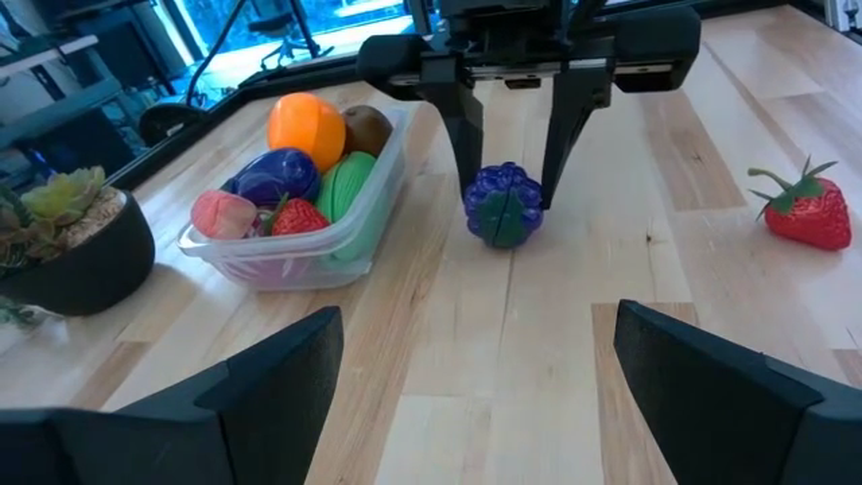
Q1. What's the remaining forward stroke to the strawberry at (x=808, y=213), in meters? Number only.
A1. 0.102

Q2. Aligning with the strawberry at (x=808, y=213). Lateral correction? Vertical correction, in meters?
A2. 0.167 to the right; 0.001 up

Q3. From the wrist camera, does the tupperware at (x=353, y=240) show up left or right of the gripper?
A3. left

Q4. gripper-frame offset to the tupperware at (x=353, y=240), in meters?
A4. 0.059 to the left; 0.029 down; 0.146 forward

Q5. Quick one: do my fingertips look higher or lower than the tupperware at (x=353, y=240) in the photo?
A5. Lower

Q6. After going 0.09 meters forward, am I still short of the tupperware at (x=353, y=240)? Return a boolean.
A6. True

